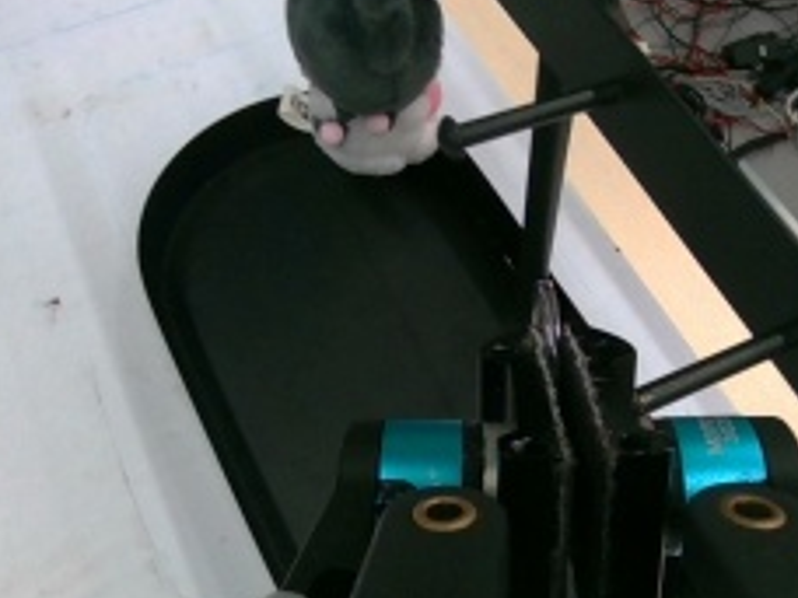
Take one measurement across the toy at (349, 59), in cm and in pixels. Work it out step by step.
True size ≈ 5.0 cm
Edge pixels: (299, 59), (439, 59)
Size in pixels = 439 − 299 = 140 px
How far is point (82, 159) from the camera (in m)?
0.378
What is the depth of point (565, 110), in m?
0.162
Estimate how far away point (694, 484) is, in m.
0.082
